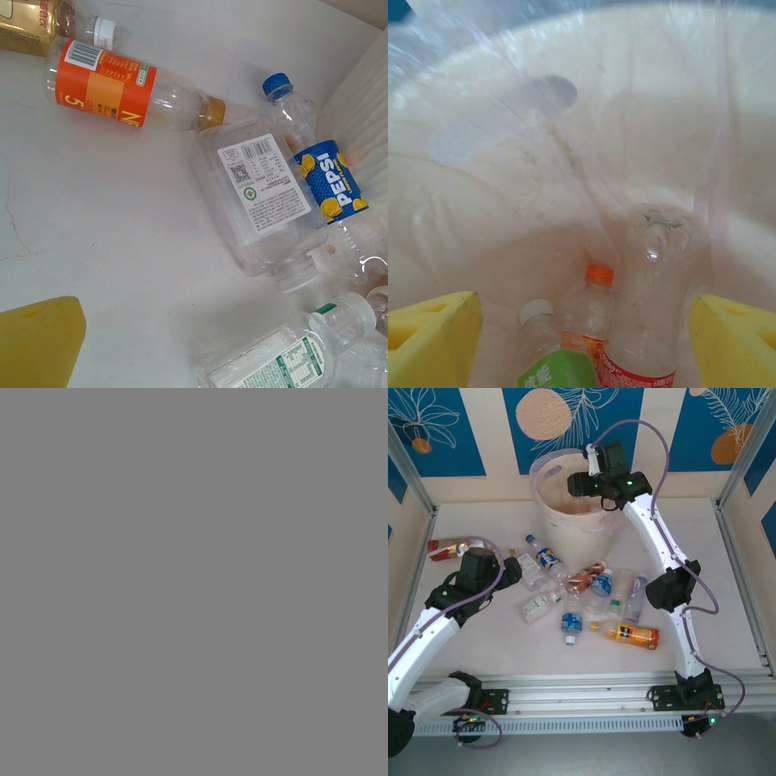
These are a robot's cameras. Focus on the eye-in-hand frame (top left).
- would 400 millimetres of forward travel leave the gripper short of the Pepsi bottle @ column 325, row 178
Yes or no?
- No
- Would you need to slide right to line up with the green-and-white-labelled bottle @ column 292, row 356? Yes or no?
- Yes
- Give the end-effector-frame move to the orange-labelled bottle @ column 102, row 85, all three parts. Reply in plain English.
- Roughly 116 millimetres to the left, 39 millimetres up and 209 millimetres forward.
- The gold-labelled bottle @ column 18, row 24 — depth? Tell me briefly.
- Close to 268 millimetres.
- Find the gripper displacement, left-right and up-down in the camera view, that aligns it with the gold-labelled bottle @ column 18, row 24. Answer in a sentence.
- The move is 189 millimetres to the left and 85 millimetres up.
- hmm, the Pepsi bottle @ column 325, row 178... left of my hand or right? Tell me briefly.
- Right for the Pepsi bottle @ column 325, row 178.
